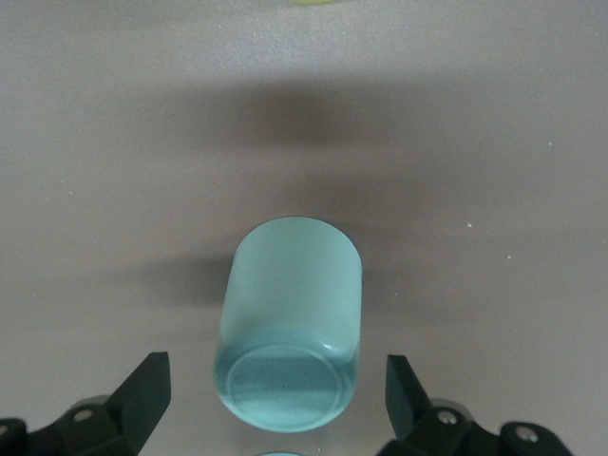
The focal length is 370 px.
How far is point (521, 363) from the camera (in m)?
0.24
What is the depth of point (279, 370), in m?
0.13
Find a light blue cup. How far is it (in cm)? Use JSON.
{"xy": [288, 351], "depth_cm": 12.9}
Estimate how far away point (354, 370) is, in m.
0.14
